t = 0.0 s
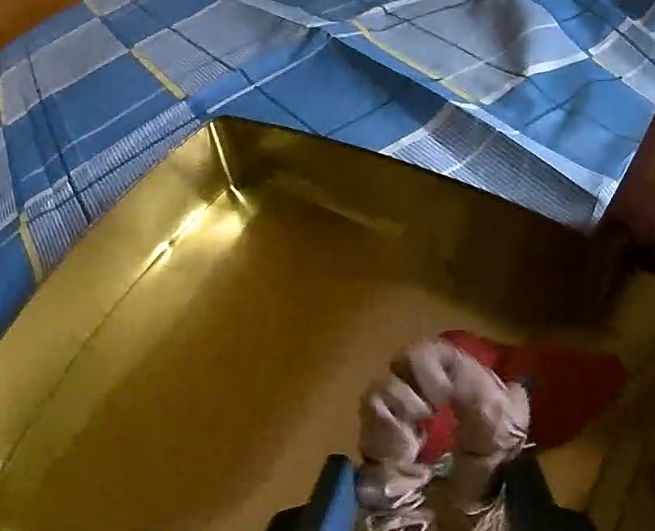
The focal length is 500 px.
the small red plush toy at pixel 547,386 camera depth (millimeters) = 170
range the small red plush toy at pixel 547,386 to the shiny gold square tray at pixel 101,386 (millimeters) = 215
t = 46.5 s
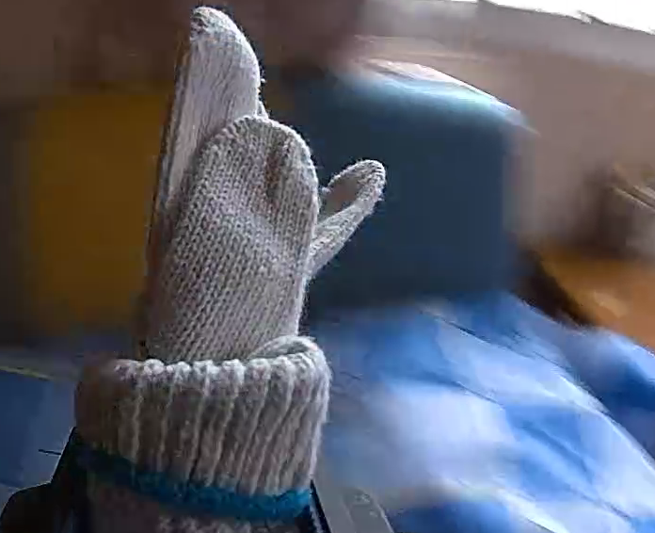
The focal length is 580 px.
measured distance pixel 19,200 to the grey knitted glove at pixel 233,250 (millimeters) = 826
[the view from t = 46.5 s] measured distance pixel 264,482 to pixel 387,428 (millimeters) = 564
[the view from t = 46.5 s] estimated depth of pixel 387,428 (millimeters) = 625
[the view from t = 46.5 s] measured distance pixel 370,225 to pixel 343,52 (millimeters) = 293
